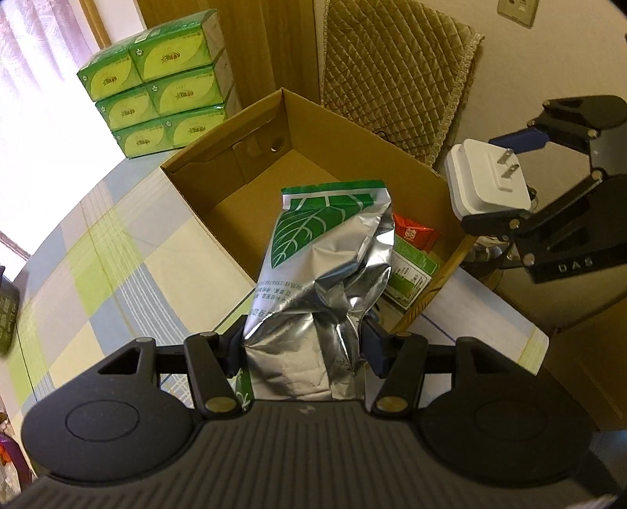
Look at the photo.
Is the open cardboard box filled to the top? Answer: No, much of the box is empty.
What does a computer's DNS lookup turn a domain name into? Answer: An IP address
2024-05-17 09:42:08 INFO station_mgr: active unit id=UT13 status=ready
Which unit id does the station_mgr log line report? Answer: The log line reports unit id UT13.
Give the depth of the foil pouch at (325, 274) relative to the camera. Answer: 13.1 cm.
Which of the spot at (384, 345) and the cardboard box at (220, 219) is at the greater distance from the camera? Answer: The cardboard box at (220, 219).
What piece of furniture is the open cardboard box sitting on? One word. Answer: Table
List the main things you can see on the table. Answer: Open cardboard box, silver-and-green pouch, stacked green boxes, checked tablecloth
